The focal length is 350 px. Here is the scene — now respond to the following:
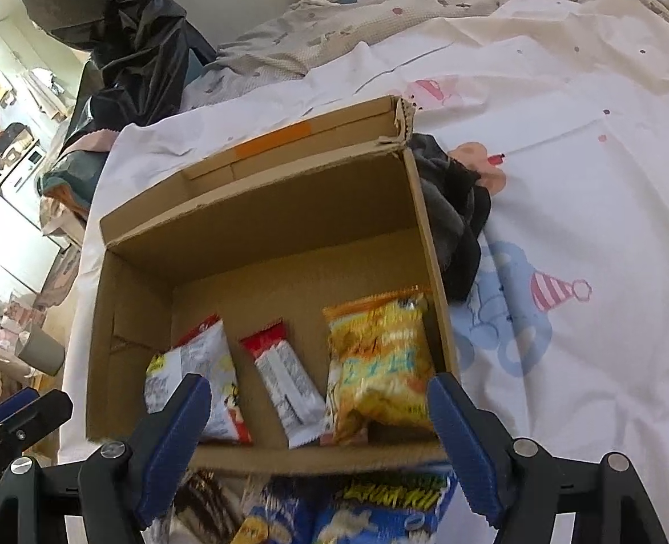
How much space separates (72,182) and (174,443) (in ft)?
1.966

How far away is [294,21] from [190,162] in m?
0.822

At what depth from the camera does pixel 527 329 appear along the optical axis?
233mm

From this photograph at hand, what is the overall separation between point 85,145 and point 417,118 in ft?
1.842

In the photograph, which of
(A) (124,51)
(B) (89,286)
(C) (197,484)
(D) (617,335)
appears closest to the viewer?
(D) (617,335)

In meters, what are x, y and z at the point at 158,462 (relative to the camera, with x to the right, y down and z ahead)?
(-0.042, 0.046, 0.068)

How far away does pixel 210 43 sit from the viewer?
1242mm

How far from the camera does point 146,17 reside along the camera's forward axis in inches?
25.03

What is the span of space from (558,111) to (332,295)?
13.80 inches

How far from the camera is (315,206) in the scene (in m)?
0.263

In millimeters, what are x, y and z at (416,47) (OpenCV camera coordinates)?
(171, -456, 597)

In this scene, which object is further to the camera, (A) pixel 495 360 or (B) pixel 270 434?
(B) pixel 270 434

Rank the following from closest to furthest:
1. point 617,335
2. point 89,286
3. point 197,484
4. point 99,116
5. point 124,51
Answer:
point 617,335
point 197,484
point 89,286
point 99,116
point 124,51

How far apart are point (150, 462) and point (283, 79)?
875 mm

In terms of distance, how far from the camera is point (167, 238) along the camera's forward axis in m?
0.281

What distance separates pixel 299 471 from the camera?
0.156 metres

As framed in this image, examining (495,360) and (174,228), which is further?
(174,228)

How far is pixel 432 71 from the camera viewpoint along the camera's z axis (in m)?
0.511

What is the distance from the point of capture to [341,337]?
0.243m

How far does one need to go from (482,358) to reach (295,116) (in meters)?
0.529

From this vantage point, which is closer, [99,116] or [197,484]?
[197,484]

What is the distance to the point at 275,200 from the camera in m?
0.251

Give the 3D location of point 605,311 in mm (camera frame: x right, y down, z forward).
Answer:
(204, 27, 206)
